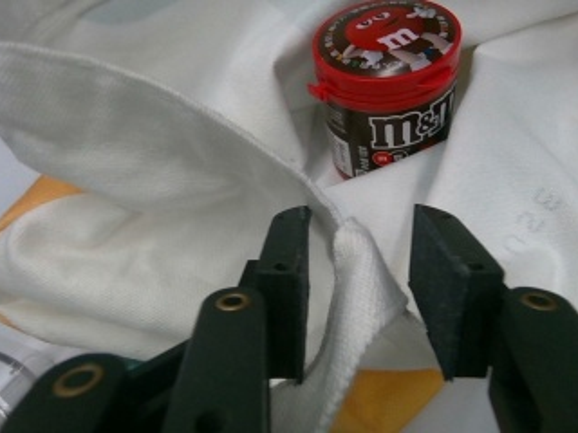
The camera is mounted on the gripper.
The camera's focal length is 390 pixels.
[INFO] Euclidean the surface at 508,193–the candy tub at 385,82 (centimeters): 7
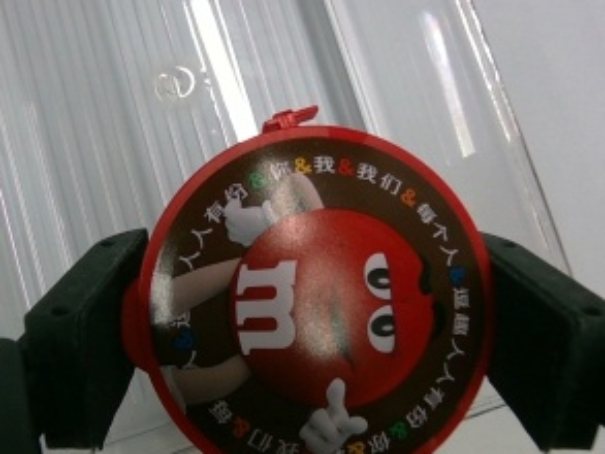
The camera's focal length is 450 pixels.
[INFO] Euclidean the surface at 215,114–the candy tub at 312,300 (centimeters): 13
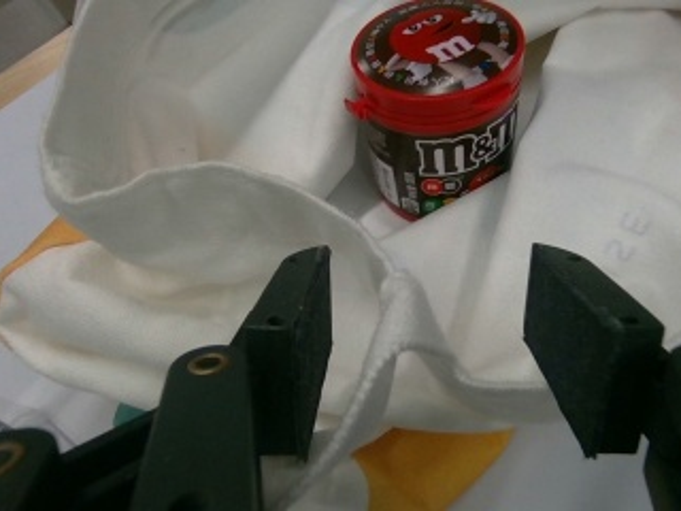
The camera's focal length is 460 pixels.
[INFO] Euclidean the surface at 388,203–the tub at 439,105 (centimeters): 7
